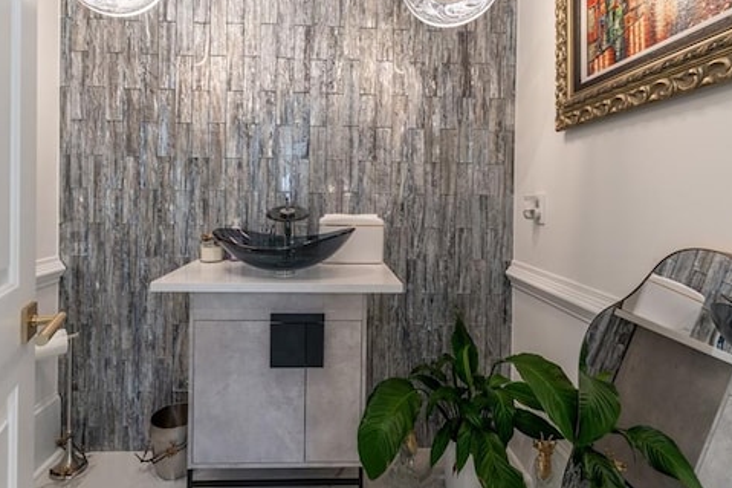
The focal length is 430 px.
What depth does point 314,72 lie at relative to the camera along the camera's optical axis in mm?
1984

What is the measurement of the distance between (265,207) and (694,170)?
1588 mm

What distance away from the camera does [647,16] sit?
1.26m

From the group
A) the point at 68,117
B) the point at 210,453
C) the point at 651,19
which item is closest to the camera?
the point at 651,19

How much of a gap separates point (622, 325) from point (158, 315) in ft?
6.17

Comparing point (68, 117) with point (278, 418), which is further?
point (68, 117)

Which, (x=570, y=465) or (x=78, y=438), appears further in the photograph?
(x=78, y=438)

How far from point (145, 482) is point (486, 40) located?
8.39 feet

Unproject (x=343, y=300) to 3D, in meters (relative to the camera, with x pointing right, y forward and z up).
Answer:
(-0.09, 1.52, -0.20)

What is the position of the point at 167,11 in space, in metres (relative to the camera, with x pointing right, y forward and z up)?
(-0.93, 1.87, 1.09)

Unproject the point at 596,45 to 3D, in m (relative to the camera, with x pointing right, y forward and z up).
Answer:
(0.79, 1.49, 0.69)

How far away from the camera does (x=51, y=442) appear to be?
1887 mm

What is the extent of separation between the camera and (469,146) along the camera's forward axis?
2.11 meters

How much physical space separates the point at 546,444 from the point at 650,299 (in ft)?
1.79

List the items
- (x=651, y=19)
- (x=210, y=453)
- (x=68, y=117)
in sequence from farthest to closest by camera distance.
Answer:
(x=68, y=117) > (x=210, y=453) > (x=651, y=19)

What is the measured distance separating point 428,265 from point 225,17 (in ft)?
5.05

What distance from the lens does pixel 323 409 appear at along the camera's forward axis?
153cm

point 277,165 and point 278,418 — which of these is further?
point 277,165

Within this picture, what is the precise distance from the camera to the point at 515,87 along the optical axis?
209 cm

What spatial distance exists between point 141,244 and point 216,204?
1.31ft

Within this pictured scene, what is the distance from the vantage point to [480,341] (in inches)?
86.8

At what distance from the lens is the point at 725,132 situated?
109 centimetres

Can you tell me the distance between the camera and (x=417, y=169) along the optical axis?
82.1 inches
